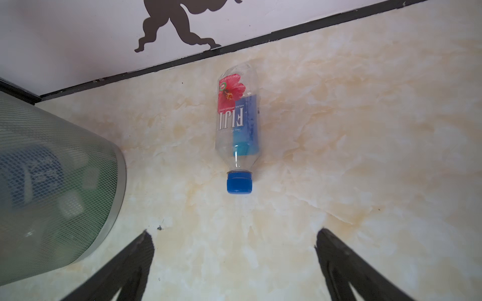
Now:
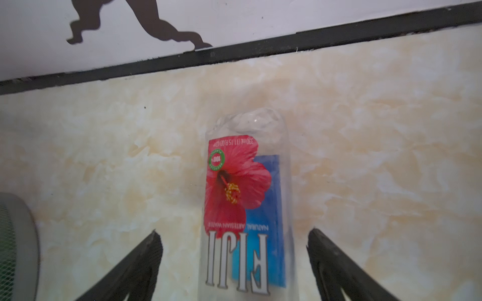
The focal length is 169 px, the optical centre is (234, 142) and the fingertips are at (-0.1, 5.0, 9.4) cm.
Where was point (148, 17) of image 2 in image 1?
[184, 31]
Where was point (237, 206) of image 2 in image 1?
[231, 100]
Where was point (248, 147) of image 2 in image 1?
[236, 77]
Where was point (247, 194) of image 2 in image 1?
[235, 95]
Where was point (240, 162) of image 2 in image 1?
[233, 84]
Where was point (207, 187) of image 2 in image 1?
[218, 98]
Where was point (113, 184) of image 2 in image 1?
[166, 125]
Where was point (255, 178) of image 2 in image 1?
[239, 89]
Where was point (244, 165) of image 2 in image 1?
[234, 85]
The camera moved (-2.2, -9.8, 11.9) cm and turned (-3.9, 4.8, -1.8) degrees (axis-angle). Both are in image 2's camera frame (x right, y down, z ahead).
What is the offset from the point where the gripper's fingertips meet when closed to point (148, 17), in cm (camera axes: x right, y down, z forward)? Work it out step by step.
Match in image 1: (184, 31)
Lens distortion: small
Corrected for the turn = (184, 31) rotated by (3.9, -4.8, 1.8) degrees = (169, 8)
Shift in x = 169 - 148 = 21 px
Pixels from centre = 169 - 234 = -65 px
Depth = (focal length * move right - pixels from centre * move ahead) / shift = (169 * (-2.2) - (-65) * 11.9) / 21 = (-371.8 - (-773.5)) / 21 = 401.7 / 21 = 19.1 cm
Right of the camera: about -9.6 cm
Down from the camera: about -13.3 cm
Offset = (right, down, depth) - fingertips = (-9.6, -13.3, 19.1) - (-0.1, 5.0, 9.4) = (-9.5, -18.3, 9.7) cm
If I closed now, would that point be between the fingertips? no
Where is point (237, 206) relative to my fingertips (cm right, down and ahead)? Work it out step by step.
Match in image 1: (231, 100)
Lens distortion: small, but non-square pixels can throw off triangulation
Depth by eye: about 9.3 cm
Right of the camera: about 0.2 cm
Down from the camera: about 3.3 cm
Offset = (right, down, depth) - fingertips = (0.2, 3.3, 9.3) - (-0.1, 5.0, 9.4) = (0.3, -1.7, -0.1) cm
If I closed now, would that point be between the fingertips? maybe
